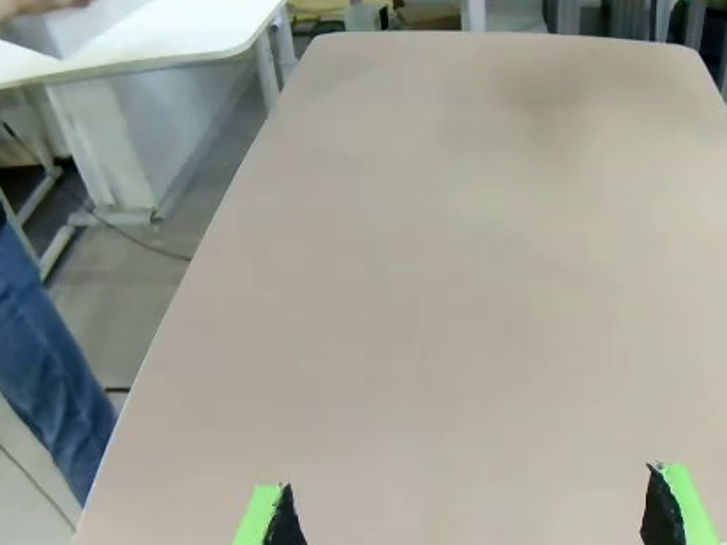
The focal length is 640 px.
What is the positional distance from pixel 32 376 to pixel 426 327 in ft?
2.175

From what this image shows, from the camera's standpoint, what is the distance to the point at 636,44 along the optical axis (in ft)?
2.882

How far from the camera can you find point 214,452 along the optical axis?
1.526 feet

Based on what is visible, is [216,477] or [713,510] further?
[216,477]

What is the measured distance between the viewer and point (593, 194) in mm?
631

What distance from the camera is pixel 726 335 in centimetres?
48.2

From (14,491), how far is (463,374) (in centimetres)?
150.4

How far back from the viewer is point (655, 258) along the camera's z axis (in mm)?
556

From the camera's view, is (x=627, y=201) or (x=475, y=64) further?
(x=475, y=64)

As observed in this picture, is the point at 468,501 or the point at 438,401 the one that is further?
the point at 438,401

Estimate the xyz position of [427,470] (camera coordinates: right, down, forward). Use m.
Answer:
(0.044, 0.139, 0.436)

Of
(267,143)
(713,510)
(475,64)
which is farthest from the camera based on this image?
(475,64)

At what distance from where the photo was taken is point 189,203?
7.555ft

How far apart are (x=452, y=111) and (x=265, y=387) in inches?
17.32

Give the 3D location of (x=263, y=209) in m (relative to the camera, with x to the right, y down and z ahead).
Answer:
(-0.106, -0.068, 0.675)

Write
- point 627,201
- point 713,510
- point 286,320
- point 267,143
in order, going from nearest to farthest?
point 713,510, point 286,320, point 627,201, point 267,143

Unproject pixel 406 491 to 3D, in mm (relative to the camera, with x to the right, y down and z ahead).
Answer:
(28, 151, 425)

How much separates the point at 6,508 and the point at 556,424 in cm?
156.5

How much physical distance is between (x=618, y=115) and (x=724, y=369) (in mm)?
393

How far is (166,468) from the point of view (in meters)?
0.460

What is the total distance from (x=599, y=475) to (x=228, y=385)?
29.7 centimetres

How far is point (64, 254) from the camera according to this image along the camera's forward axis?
2.182 meters

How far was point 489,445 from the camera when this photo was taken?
443 mm
